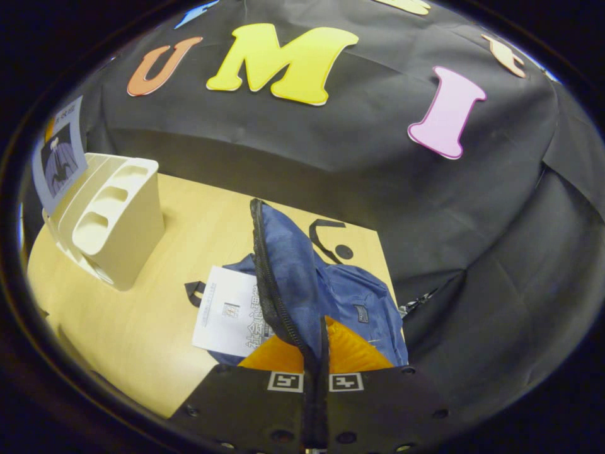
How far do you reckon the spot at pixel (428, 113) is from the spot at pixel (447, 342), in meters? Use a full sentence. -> From the spot at pixel (428, 113) to the spot at pixel (447, 342) it is 0.929 meters.
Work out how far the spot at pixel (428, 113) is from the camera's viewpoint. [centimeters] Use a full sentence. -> From the lens, the spot at pixel (428, 113) is about 37.5 centimeters away.
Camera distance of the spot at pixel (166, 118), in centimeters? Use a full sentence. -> Relative to the camera, the spot at pixel (166, 118) sits at a depth of 48.1 centimeters.
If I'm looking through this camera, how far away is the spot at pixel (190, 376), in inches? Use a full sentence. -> Seen from the camera, the spot at pixel (190, 376) lies at a depth of 8.6 inches.
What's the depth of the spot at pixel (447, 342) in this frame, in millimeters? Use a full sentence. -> In this image, the depth of the spot at pixel (447, 342) is roughly 571 millimeters.
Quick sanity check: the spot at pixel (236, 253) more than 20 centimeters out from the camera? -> Yes
